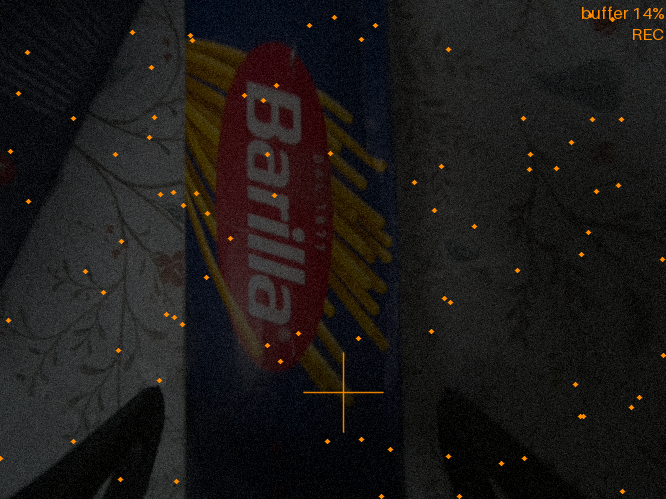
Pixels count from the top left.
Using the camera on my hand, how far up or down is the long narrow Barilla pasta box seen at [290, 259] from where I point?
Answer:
1.9 in up
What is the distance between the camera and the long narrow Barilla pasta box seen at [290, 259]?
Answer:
Roughly 3.0 in
